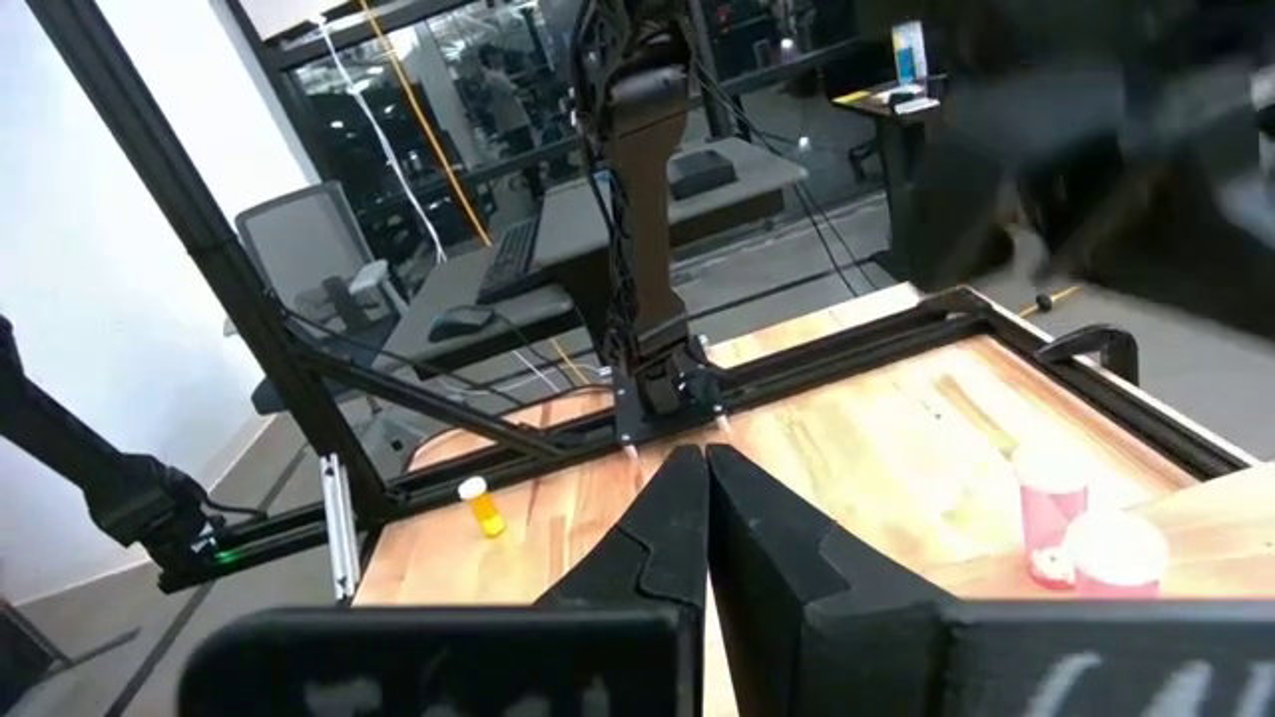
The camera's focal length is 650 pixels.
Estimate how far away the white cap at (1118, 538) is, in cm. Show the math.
Physical span: about 2.4 cm
Endpoints: (1107, 584), (1125, 512)
Span in the image = sqrt((1125 - 1107)^2 + (584 - 512)^2) = 74 px
Distance from the camera = focal length * physical span / span in the image = 650 * 2.4 / 74 = 21.1 cm
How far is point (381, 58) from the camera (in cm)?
331.8
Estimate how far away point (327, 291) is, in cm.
261.4
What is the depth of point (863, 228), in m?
3.426
